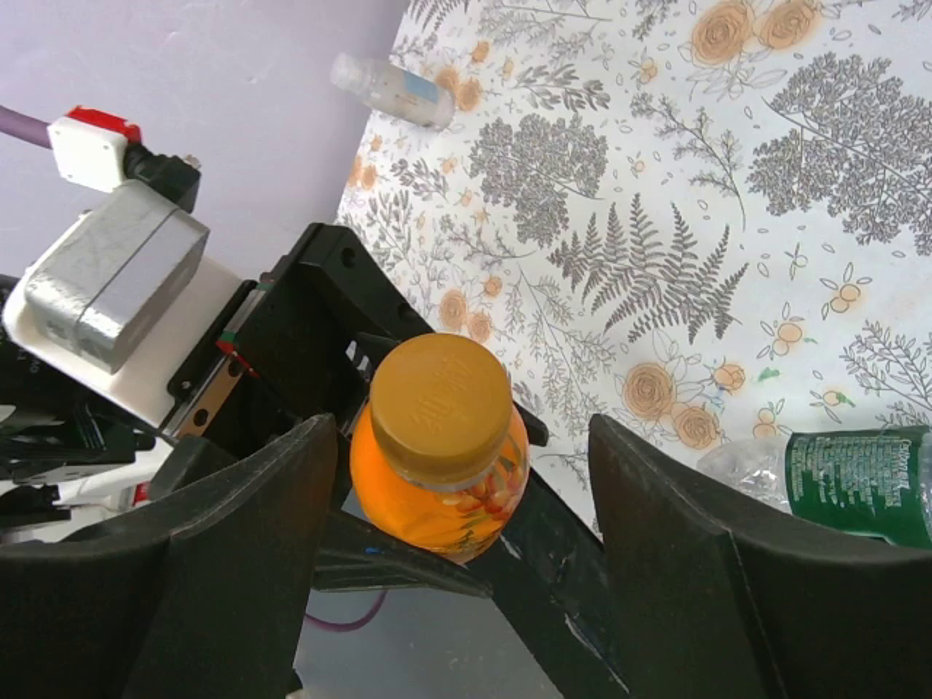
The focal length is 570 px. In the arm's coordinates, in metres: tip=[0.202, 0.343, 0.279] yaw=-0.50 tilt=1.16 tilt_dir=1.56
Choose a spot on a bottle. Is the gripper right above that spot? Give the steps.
Bottle: at (439, 452)
Spot straight below the gripper: (461, 429)
Offset right in the picture ≈ -0.002 m
Offset up in the picture ≈ -0.006 m
Picture right, in the arm's axes = (cos(yaw), sin(yaw)) = (cos(-0.50), sin(-0.50)) = (0.878, -0.479)
Picture up, in the arm's axes = (-sin(yaw), cos(yaw)) = (0.479, 0.878)
Move = offset right × picture right + offset up × picture up = -0.002 × (0.878, -0.479) + (-0.006) × (0.479, 0.878) = (-0.005, -0.004) m
New position = tip + move = (0.202, 0.343) + (-0.005, -0.004) = (0.197, 0.339) m
Distance to move = √((-0.005)² + (-0.004)²) = 0.006 m
Lined up (within 0.02 m)? 0.006 < 0.02, so yes
